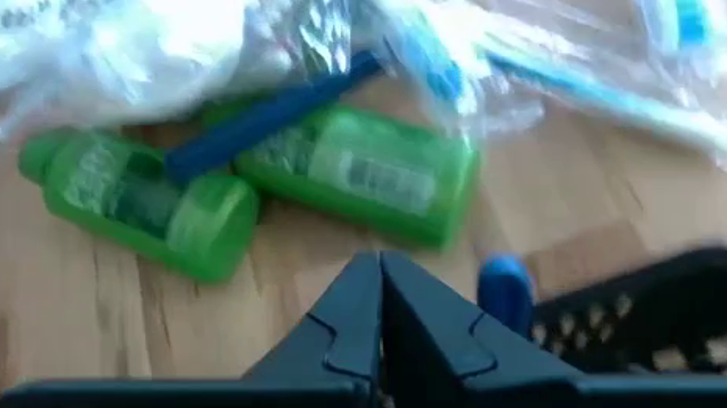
What is the depth value of the small black basket at pixel (673,322)? Roughly is fine. Use a full sentence.
Looking through the camera, the small black basket at pixel (673,322) is about 0.13 meters away.
what's the real distance the dark blue tube at pixel (257,132) to the small black basket at pixel (673,322)
Roughly is fine. Use a full sentence.
The direct distance between the dark blue tube at pixel (257,132) and the small black basket at pixel (673,322) works out to 0.12 meters.
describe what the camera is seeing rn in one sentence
A blurry view of a wooden surface with two green bottles, a blue stick-like item, clear plastic packaging and part of a black perforated basket, with dark gripper fingers at the bottom.
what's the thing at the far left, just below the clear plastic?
It's a small green bottle with a label on it.
Find the depth of the dark blue tube at pixel (257,132). Roughly is fine. Use a full sentence.
The camera sees the dark blue tube at pixel (257,132) at a depth of 0.16 meters.
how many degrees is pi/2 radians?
Pi/2 radians is 90 degrees.
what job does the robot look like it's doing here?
Probably picking up or sorting small items
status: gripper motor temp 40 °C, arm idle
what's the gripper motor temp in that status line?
The gripper motor is at 40 °C.
